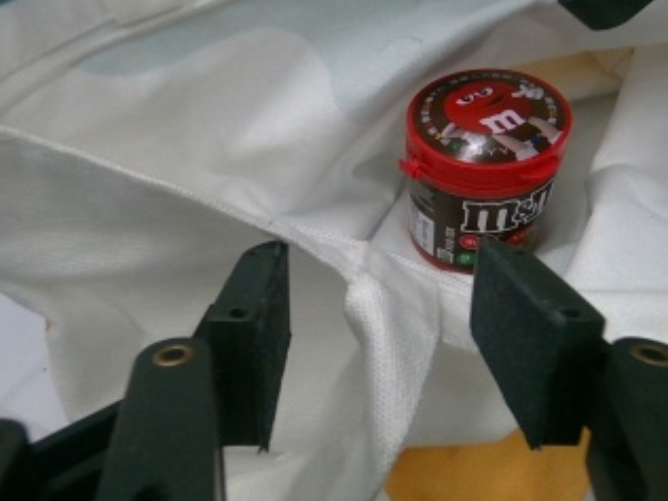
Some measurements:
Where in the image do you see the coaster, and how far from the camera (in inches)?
coaster not visible
Find the jar and give the pixel.
x=487, y=172
Checking: how far is the spot at pixel x=626, y=400 from my camera right now?
2.3 in
please estimate depth for the spot at pixel x=580, y=256
6.4 in
